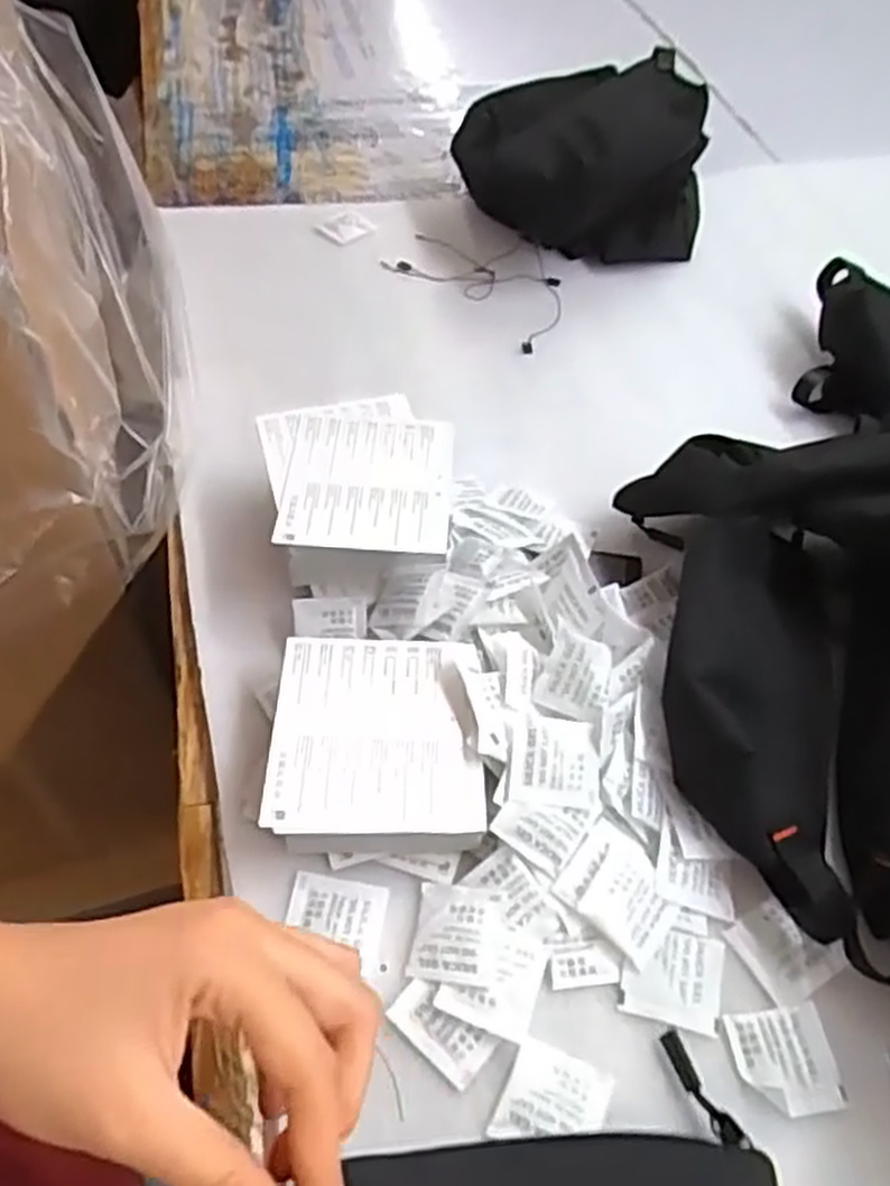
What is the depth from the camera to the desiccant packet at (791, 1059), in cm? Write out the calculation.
Edges: (767, 1010), (802, 1117)
Real size across the view ≈ 4.7 cm
Size in the image = sqrt((802 - 767)^2 + (1117 - 1010)^2) = 113 px
Focal length ≈ 870 px
Depth = focal length * real size / size in the image = 870 * 4.7 / 113 = 36.2 cm
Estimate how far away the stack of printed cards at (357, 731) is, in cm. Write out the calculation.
Edges: (265, 770), (484, 772)
Real size across the view ≈ 10.7 cm
Size in the image = sqrt((484 - 265)^2 + (772 - 770)^2) = 219 px
Depth = focal length * real size / size in the image = 870 * 10.7 / 219 = 42.5 cm
